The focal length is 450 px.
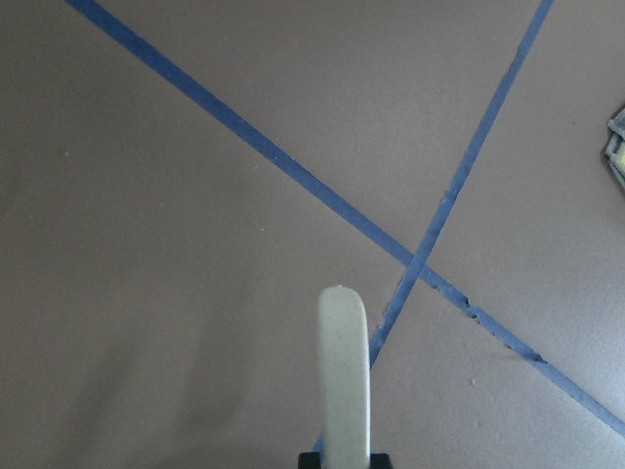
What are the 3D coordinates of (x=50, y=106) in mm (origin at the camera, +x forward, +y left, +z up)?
(213, 123, 62)

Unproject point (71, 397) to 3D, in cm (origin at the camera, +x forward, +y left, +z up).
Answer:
(20.8, 11.1, -7.3)

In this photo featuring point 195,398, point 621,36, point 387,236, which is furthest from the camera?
point 621,36

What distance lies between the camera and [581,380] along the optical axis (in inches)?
13.81

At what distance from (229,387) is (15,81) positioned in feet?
0.587

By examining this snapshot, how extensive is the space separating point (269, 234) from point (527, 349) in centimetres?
21.2

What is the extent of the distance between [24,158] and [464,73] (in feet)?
0.909

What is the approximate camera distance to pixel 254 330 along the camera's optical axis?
0.805 feet

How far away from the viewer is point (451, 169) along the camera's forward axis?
311mm

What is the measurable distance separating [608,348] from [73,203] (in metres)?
0.399

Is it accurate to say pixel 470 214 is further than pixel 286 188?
Yes

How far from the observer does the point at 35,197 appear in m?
0.207

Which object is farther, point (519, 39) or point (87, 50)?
point (519, 39)

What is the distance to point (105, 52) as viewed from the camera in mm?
224

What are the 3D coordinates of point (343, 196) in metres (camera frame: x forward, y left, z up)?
(0.274, -0.018, 0.024)

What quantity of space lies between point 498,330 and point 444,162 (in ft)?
0.405

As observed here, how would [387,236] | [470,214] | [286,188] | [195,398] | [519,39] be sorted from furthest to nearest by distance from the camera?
[519,39] → [470,214] → [387,236] → [286,188] → [195,398]

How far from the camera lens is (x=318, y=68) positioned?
10.78 inches

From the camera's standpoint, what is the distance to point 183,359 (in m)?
0.229

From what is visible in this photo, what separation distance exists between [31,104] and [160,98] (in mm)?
58

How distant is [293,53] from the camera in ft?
0.877

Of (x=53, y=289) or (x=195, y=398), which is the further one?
(x=195, y=398)

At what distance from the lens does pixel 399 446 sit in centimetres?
27.8
